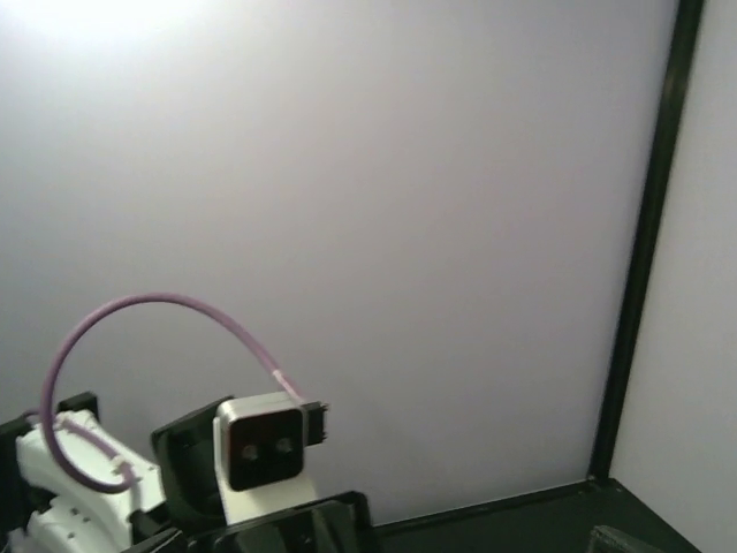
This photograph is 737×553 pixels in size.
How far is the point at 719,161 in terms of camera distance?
0.74 meters

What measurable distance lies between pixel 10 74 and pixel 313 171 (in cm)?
35.8

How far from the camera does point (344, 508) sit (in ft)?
0.85

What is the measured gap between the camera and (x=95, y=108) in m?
0.59

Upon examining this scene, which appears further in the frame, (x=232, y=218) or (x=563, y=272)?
(x=563, y=272)

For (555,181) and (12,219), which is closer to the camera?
(12,219)

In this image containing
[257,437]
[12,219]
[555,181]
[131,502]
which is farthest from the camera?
[555,181]

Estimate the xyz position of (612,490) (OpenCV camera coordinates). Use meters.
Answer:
(0.462, 0.405, 0.929)

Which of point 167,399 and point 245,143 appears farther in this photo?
point 167,399

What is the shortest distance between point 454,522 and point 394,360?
29.9 centimetres

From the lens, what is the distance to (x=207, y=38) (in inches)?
23.72

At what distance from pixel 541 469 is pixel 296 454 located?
0.84m

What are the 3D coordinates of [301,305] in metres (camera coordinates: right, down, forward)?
(-0.098, 0.043, 0.731)

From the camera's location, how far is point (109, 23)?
0.57m

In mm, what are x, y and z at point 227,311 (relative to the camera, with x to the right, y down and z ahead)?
(-197, 49, 701)

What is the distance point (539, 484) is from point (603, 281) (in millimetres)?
421

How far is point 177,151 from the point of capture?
2.058 feet

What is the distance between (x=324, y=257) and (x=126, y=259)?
0.854 ft

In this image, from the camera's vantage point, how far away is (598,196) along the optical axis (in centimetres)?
82.8

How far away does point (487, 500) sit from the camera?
0.95 meters

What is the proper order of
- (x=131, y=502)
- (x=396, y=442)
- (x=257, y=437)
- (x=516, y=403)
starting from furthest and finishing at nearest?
(x=516, y=403) → (x=396, y=442) → (x=131, y=502) → (x=257, y=437)

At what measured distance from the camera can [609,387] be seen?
94.7cm

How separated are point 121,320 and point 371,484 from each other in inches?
19.09
